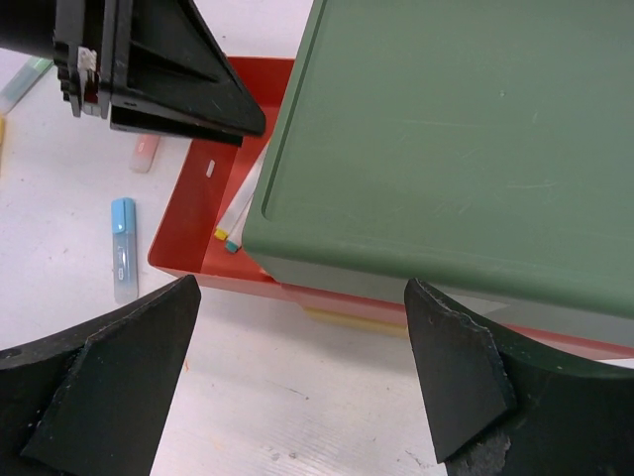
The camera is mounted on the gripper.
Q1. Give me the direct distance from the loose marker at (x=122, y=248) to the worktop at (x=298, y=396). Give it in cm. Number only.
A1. 24.2

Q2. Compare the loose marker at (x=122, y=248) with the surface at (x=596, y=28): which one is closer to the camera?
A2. surface at (x=596, y=28)

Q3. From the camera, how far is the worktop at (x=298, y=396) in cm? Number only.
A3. 35.1

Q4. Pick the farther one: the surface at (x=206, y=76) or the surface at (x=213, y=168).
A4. surface at (x=213, y=168)

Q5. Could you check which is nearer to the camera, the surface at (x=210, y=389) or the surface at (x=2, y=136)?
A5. surface at (x=210, y=389)

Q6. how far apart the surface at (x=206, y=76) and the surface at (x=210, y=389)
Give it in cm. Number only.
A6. 28.0

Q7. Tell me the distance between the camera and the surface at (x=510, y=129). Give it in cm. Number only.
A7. 17.2

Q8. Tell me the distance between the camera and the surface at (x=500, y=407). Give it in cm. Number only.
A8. 7.4

